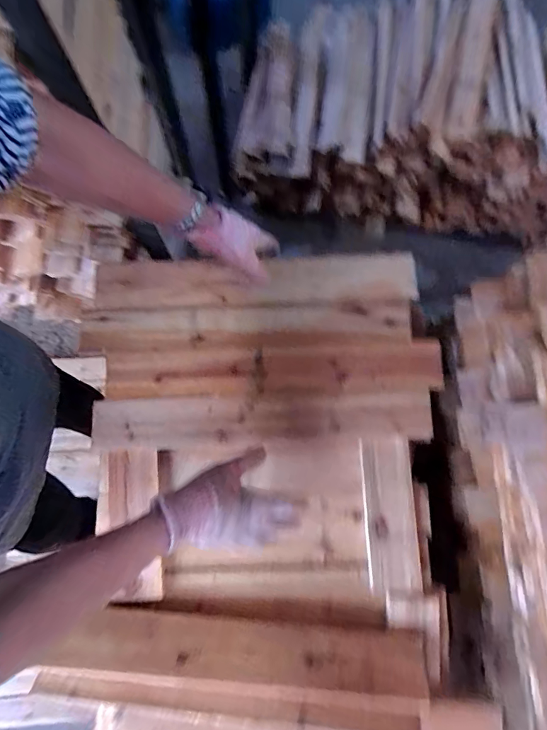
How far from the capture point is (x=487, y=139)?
1185mm

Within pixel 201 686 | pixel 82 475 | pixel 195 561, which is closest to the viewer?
pixel 201 686

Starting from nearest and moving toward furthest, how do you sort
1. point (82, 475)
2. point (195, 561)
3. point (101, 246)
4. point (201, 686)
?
point (201, 686), point (195, 561), point (101, 246), point (82, 475)

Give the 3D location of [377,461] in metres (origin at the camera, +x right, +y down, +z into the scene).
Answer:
(0.155, 0.145, 0.599)

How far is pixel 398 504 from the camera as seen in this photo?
0.601m

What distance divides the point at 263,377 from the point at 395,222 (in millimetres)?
1144

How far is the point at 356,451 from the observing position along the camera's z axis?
0.596 m

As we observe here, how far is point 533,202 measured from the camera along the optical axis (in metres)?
1.300

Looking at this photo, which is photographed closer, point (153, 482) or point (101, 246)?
point (153, 482)

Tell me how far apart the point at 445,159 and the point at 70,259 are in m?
1.150

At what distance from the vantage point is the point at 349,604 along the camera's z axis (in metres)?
0.568

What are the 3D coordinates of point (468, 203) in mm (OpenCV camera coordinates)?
(686, -568, 1410)

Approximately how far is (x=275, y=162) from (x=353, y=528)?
1218mm

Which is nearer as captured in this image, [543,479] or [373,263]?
[543,479]

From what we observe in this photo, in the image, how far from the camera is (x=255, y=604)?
0.571 m

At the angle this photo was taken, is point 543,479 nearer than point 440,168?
Yes

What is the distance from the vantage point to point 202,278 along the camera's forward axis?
63.3cm

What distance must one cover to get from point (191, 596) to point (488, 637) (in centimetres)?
48.4

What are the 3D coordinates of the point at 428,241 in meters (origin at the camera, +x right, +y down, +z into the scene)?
(0.583, -0.462, 1.505)

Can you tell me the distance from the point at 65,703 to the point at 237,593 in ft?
3.143

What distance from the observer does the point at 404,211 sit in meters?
1.454

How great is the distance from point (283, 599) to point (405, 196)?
1.324 m

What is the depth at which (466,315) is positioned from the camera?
2.288 feet
